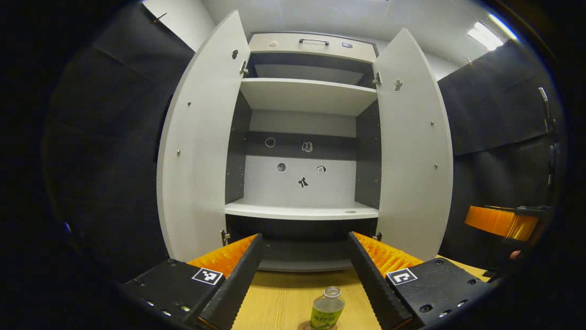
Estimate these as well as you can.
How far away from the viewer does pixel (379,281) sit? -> 65 mm
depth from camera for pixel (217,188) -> 377 mm
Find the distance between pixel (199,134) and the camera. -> 270 mm
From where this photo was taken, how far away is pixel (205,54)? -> 215 mm
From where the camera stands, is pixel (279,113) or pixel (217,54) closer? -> pixel (217,54)
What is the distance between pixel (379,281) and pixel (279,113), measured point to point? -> 726 mm
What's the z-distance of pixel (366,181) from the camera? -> 596 mm
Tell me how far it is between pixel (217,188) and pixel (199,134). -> 162 mm
